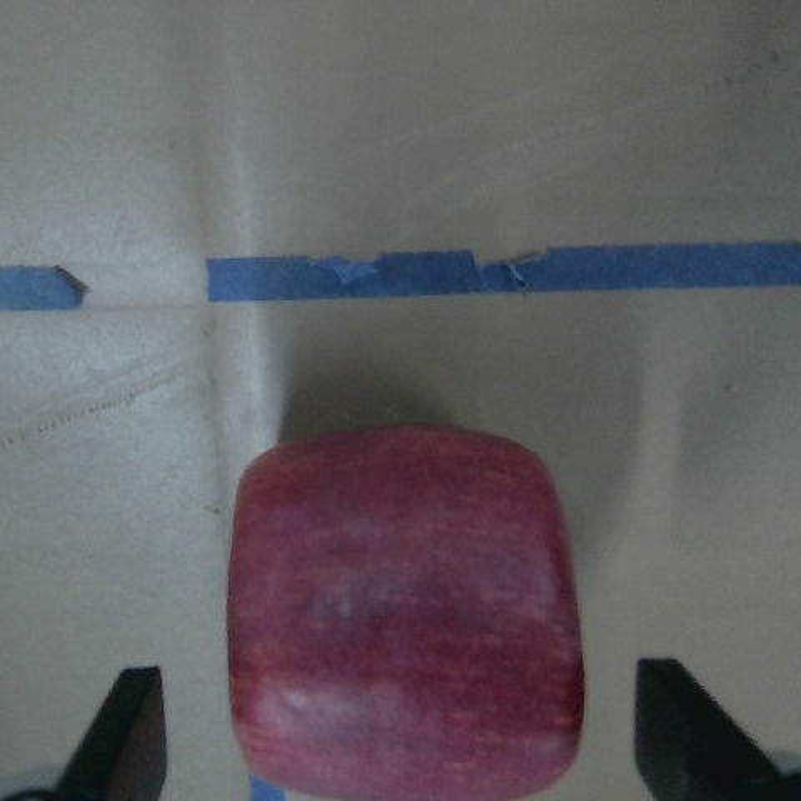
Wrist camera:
How far do the arm's fingertips sit from the maroon apple, in cm? 3.4 centimetres
